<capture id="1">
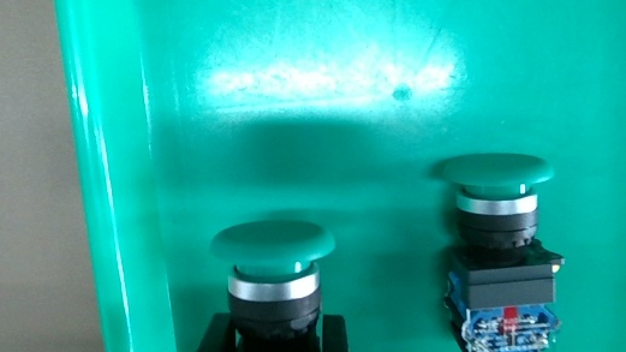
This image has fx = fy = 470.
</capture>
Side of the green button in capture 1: right.
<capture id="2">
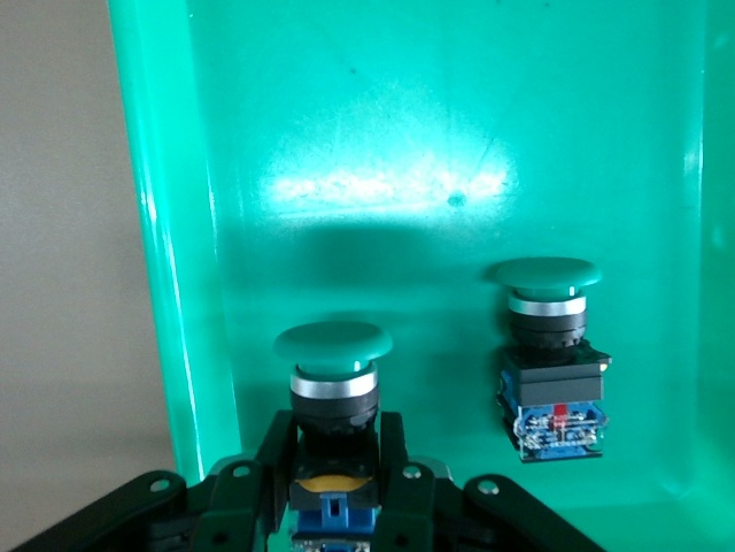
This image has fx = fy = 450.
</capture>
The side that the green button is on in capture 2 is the right.
